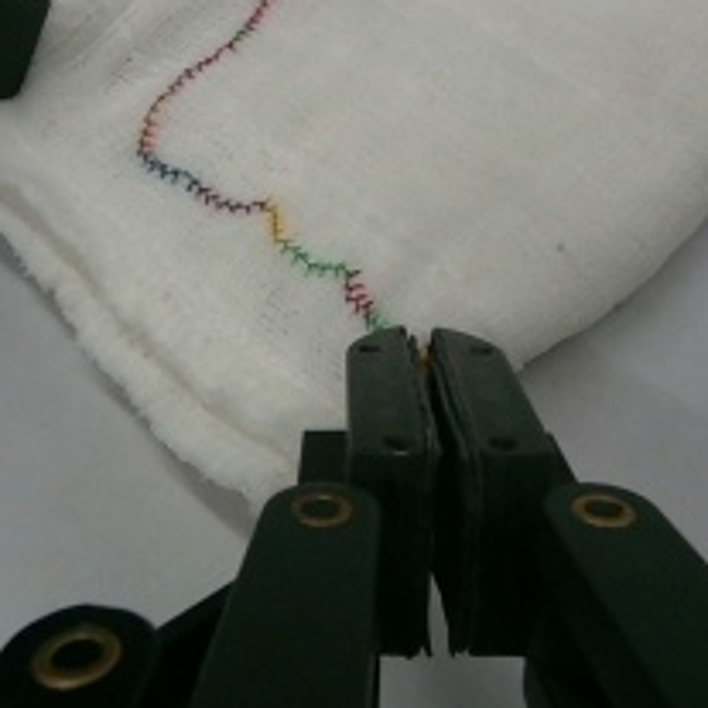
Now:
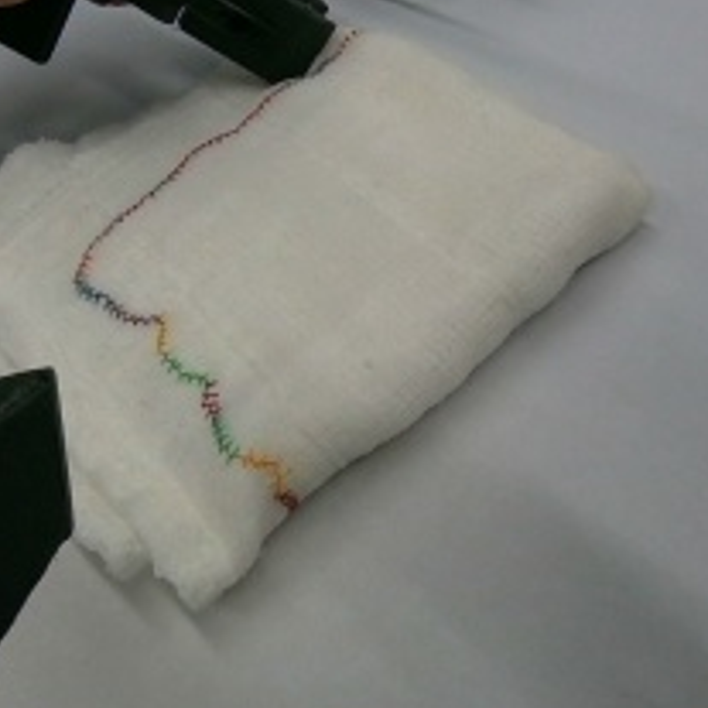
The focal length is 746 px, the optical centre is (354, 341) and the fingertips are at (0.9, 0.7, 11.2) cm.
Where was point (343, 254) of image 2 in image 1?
[497, 115]
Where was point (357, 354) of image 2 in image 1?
[542, 234]
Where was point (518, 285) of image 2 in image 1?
out of view
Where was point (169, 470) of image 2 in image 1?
[318, 383]
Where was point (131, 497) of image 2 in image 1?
[274, 419]
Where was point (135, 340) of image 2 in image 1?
[238, 228]
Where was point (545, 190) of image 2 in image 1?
out of view
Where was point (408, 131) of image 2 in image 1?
out of view
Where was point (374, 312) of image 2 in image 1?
[555, 189]
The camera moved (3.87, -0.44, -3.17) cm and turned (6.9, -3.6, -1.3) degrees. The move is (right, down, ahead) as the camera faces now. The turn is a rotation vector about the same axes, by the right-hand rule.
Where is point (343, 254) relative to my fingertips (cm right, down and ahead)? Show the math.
In image 1: (497, 115)
Lens distortion: small
Corrected for the turn = (497, 115) rotated by (-6.9, 3.6, 1.3) degrees = (546, 211)
Shift in x = 546 - 343 = 203 px
Pixels from centre = 546 - 354 = 192 px
Depth = (focal length × move right - pixels from centre × move ahead) / shift = (746 × 3.87 - 192 × (-3.17)) / 203 = (2887.02 - (-608.64)) / 203 = 3495.66 / 203 = 17.2 cm
Right of the camera = (x - centre x) × depth / focal length = (343 - 354) × 17.2 / 746 = -0.3 cm
Down from the camera = (y - centre y) × depth / focal length = (254 - 341) × 17.2 / 746 = -2.0 cm
From the fingertips = (right, down, depth) - fingertips = (-0.3, -2.0, 17.2) - (0.9, 0.7, 11.2) = (-1.2, -2.7, 6.0) cm
Between the fingers? no
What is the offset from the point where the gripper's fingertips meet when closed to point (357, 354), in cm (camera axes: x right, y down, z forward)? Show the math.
In image 1: (542, 234)
Lens distortion: small
Corrected for the turn = (542, 234) rotated by (-6.9, 3.6, 1.3) degrees = (592, 328)
Shift in x = 592 - 357 = 235 px
Pixels from centre = 592 - 354 = 238 px
Depth = (focal length × move right - pixels from centre × move ahead) / shift = (746 × 3.87 - 238 × (-3.17)) / 235 = (2887.02 - (-754.46)) / 235 = 3641.48 / 235 = 15.5 cm
Right of the camera = (x - centre x) × depth / focal length = (357 - 354) × 15.5 / 746 = 0.1 cm
Down from the camera = (y - centre y) × depth / focal length = (354 - 341) × 15.5 / 746 = 0.3 cm
From the fingertips = (right, down, depth) - fingertips = (0.1, 0.3, 15.5) - (0.9, 0.7, 11.2) = (-0.8, -0.4, 4.3) cm
Between the fingers? no
